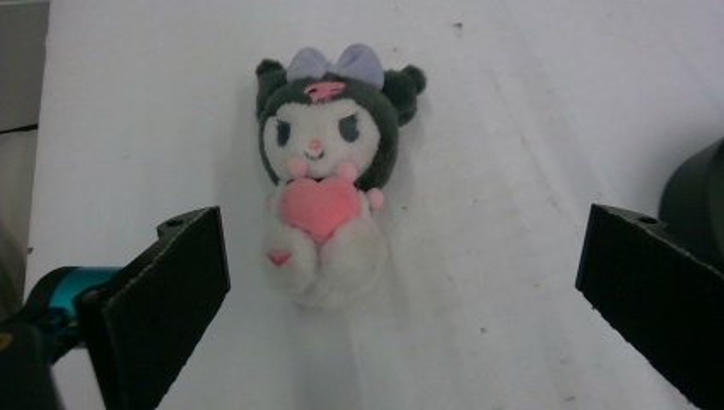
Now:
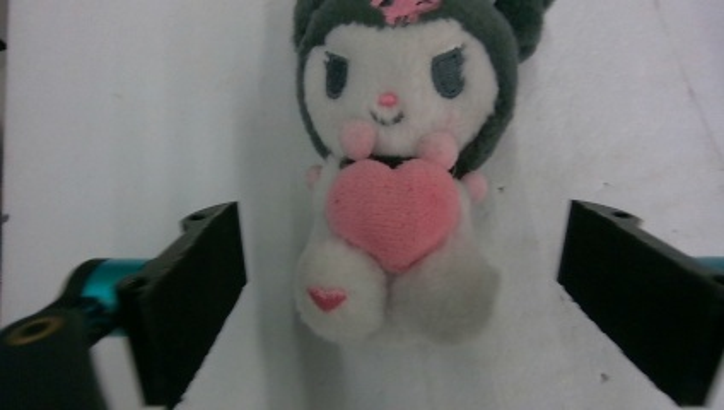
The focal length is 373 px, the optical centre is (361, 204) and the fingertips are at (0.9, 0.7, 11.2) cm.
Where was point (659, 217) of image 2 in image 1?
[511, 220]
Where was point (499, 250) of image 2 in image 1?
[405, 249]
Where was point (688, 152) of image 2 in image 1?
[525, 178]
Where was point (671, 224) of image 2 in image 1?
[518, 224]
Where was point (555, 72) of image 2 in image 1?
[436, 130]
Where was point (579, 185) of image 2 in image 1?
[457, 202]
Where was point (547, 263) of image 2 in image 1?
[438, 255]
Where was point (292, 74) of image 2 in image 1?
[255, 135]
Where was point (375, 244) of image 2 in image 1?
[307, 222]
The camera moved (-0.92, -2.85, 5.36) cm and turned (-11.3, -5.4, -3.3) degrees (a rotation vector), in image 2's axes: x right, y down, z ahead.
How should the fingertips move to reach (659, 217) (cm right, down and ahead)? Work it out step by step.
In image 1: (511, 220)
Lens distortion: small
Corrected for the turn = (511, 220) rotated by (11.3, 5.4, 3.3) degrees = (556, 155)
Disparity in x = 556 - 659 = -103 px
Pixels from centre = 556 - 361 = 195 px
Depth = (focal length * move right - pixels from centre * move ahead) / disparity = (373 * (-0.92) - 195 * 5.36) / (-103) = (-343.16 - 1045.2) / (-103) = -1388.36 / (-103) = 13.5 cm
Right of the camera = (x - centre x) * depth / focal length = (659 - 361) * 13.5 / 373 = 10.8 cm
Down from the camera = (y - centre y) * depth / focal length = (217 - 204) * 13.5 / 373 = 0.5 cm
Offset = (right, down, depth) - fingertips = (10.8, 0.5, 13.5) - (0.9, 0.7, 11.2) = (9.9, -0.2, 2.3) cm
Is that point where the fingertips would close? no
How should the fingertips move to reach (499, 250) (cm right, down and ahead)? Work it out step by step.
In image 1: (405, 249)
Lens distortion: small
Corrected for the turn = (405, 249) rotated by (11.3, 5.4, 3.3) degrees = (440, 179)
Disparity in y = 179 - 250 = -71 px
Pixels from centre = 179 - 204 = -25 px
Depth = (focal length * move down - pixels from centre * move ahead) / disparity = (373 * (-2.85) - (-25) * 5.36) / (-71) = (-1063.05 - (-134)) / (-71) = -929.05 / (-71) = 13.1 cm
Right of the camera = (x - centre x) * depth / focal length = (499 - 361) * 13.1 / 373 = 4.8 cm
Down from the camera = (y - centre y) * depth / focal length = (250 - 204) * 13.1 / 373 = 1.6 cm
Offset = (right, down, depth) - fingertips = (4.8, 1.6, 13.1) - (0.9, 0.7, 11.2) = (3.9, 0.9, 1.9) cm
Is that point where the fingertips would close? maybe
